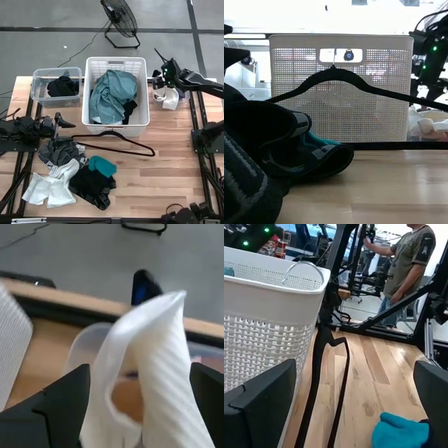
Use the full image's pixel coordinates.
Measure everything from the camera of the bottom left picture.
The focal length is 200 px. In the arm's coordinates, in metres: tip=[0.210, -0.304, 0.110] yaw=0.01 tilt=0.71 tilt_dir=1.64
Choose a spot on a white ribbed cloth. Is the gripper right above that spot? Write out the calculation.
White ribbed cloth: at (163, 392)
Spot straight below the gripper: (139, 388)
Gap right in the picture ≈ 0.021 m
Gap up in the picture ≈ -0.004 m
Picture right, in the arm's axes = (cos(yaw), sin(yaw)) = (cos(0.01), sin(0.01)) = (1.000, 0.010)
Picture up, in the arm's axes = (-sin(yaw), cos(yaw)) = (-0.010, 1.000)
Move = gap right × picture right + gap up × picture up = 0.021 × (1.000, 0.010) + (-0.004) × (-0.010, 1.000) = (0.021, -0.004) m
New position = tip + move = (0.210, -0.304) + (0.021, -0.004) = (0.231, -0.308) m
Distance to move = √(0.021² + (-0.004)²) = 0.021 m
Lined up (within 0.02 m)? 0.021 ≥ 0.02, so no
